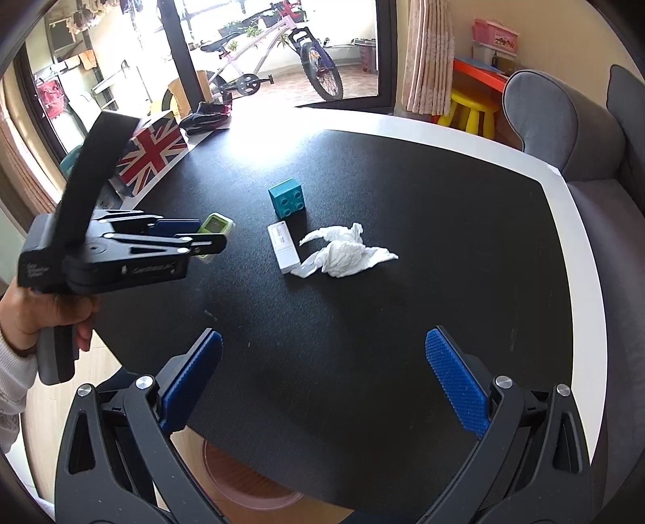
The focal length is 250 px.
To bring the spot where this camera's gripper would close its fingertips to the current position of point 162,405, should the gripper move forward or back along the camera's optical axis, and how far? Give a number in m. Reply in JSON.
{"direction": "back", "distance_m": 0.071}

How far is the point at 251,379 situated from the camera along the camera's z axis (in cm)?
17.5

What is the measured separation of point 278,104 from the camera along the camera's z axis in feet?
4.291

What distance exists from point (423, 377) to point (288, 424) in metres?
0.106

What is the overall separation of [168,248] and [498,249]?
0.296 m

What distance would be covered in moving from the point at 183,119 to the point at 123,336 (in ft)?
1.604

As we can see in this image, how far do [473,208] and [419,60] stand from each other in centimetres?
109.4

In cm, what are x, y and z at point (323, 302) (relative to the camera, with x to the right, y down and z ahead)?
(0.1, 3.4, 20.8)

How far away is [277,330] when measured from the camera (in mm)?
198

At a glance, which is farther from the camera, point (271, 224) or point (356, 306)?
point (271, 224)

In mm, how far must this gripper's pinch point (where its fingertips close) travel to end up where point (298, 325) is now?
74

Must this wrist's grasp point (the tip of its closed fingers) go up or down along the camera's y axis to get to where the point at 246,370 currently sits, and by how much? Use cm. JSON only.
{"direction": "down", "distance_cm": 5.1}

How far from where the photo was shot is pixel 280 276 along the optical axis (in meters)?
0.227

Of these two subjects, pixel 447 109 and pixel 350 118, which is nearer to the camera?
pixel 350 118

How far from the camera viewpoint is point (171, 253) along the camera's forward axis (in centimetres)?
13.5

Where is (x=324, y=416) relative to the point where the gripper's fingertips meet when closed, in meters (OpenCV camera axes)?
(0.000, 0.076, 0.026)

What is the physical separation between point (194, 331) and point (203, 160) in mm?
318

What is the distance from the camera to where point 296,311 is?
0.674 ft

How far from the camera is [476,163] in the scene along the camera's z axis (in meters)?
0.300

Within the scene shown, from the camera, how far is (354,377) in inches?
6.69

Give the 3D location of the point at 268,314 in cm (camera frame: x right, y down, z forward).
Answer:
(-4.6, 4.6, 20.7)

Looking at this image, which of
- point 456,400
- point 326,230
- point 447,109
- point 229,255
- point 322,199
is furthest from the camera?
point 447,109

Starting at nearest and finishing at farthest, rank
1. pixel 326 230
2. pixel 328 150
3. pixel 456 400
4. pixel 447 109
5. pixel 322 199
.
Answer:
1. pixel 456 400
2. pixel 326 230
3. pixel 322 199
4. pixel 328 150
5. pixel 447 109

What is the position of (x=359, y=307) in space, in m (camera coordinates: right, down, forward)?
(0.031, 0.038, 0.202)

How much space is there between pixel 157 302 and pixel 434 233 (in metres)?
0.302

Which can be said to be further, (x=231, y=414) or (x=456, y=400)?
(x=231, y=414)

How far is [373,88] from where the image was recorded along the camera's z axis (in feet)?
5.291
